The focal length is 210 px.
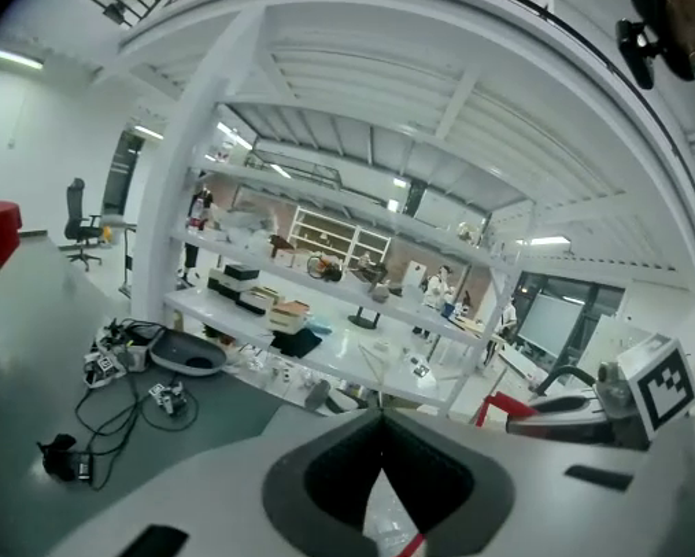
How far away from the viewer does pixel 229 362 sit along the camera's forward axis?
1.326 meters

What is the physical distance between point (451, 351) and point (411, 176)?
3.612 m

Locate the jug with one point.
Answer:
(395, 535)

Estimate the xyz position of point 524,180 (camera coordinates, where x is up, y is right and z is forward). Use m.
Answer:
(1.325, 2.146, 1.964)

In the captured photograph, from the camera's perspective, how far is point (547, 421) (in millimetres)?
112

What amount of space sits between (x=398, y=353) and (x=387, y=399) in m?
0.366

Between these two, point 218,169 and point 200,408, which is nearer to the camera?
point 200,408

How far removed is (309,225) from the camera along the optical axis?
20.338ft

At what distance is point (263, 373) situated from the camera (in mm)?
1330

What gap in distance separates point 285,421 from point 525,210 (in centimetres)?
391.6

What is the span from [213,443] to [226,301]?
3.116 ft

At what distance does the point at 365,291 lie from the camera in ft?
3.353

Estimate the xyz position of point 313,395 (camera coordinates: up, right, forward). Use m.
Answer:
(-0.790, -0.253, 1.280)

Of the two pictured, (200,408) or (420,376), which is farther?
(420,376)

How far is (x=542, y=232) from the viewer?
8.771 feet

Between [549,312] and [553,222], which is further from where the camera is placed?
[549,312]

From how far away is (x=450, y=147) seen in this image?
85.0 cm

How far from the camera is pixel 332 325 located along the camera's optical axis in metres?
1.595
